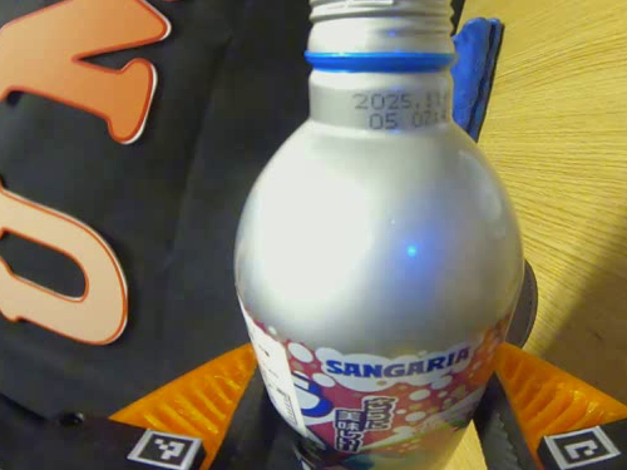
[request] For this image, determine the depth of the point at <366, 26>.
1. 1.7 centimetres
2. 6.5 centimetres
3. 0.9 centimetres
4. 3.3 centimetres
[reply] 2. 6.5 centimetres
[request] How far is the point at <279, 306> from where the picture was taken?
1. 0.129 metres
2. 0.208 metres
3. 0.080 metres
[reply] 3. 0.080 metres
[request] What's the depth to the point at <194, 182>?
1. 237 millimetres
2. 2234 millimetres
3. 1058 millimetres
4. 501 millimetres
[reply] 4. 501 millimetres
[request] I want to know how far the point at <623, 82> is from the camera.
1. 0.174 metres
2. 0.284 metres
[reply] 1. 0.174 metres
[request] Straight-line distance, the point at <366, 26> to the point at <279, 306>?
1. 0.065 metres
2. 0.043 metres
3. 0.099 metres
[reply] 1. 0.065 metres
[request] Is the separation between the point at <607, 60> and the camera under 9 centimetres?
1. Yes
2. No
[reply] 2. No
